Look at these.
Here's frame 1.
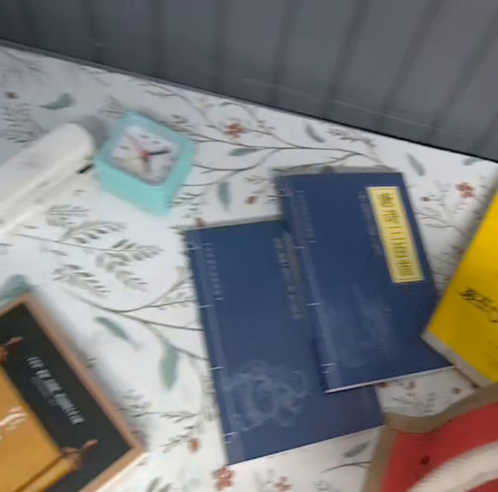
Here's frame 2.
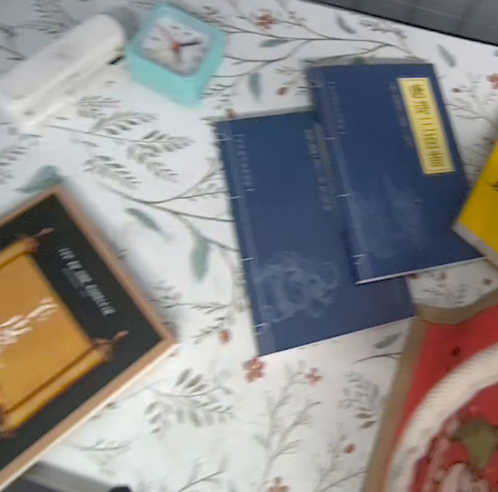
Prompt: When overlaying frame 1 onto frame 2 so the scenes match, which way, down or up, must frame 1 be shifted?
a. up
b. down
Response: a. up

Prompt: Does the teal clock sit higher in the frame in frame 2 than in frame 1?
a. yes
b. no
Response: a. yes

